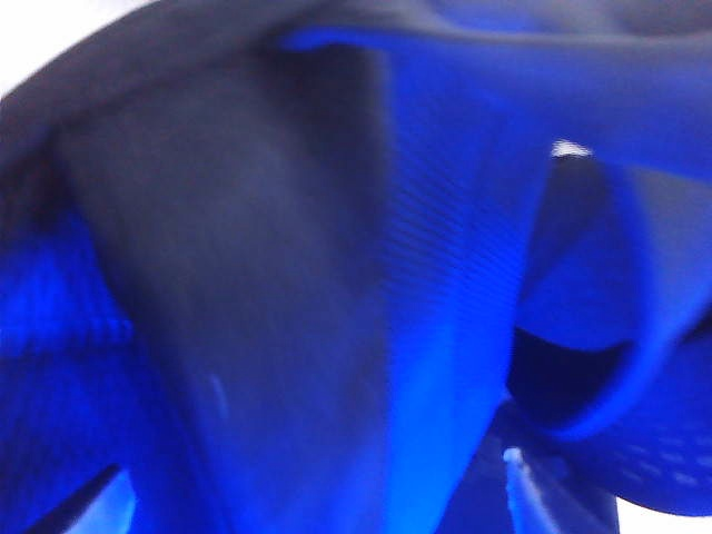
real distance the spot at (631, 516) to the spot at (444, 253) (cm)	59.2
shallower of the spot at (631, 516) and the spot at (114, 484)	spot at (114, 484)
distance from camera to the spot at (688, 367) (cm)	45.2
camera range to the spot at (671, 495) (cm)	52.7
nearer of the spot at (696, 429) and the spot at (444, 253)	spot at (444, 253)
